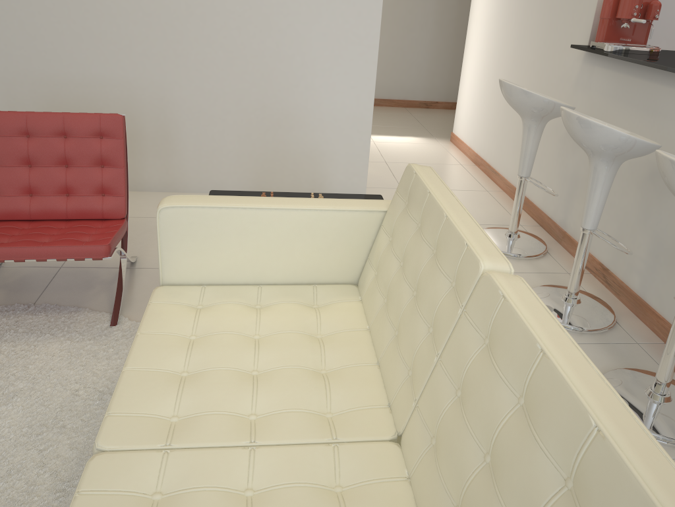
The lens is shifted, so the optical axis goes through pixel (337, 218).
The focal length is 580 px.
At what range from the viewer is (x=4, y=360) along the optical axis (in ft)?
7.53

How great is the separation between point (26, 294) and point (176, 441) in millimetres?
1783

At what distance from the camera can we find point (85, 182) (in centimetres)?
279

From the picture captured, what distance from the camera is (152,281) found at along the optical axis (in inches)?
117

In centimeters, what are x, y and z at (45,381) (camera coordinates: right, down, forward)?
(-110, 61, 220)

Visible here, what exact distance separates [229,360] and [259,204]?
56 cm

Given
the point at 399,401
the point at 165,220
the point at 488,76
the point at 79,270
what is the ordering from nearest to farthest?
the point at 399,401, the point at 165,220, the point at 79,270, the point at 488,76

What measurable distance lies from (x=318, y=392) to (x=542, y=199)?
2917 millimetres

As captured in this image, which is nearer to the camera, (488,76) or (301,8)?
(301,8)

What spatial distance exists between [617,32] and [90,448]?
3.26 m

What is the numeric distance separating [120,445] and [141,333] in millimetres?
467

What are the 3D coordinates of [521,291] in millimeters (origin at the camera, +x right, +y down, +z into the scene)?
(371, 146, 1176)

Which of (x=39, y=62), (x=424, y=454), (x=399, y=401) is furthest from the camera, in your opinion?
(x=39, y=62)

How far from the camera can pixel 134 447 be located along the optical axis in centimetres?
136

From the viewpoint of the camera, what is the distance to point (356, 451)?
1.38 meters

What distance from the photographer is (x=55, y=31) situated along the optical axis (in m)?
3.69

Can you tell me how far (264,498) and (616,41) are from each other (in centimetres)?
309

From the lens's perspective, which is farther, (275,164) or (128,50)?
(275,164)

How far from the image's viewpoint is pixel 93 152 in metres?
2.78

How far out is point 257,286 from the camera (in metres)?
2.09

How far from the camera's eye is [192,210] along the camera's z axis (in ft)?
6.49

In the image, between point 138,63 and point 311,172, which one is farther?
point 311,172

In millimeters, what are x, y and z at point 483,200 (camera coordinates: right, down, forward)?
(1112, -142, 4443)
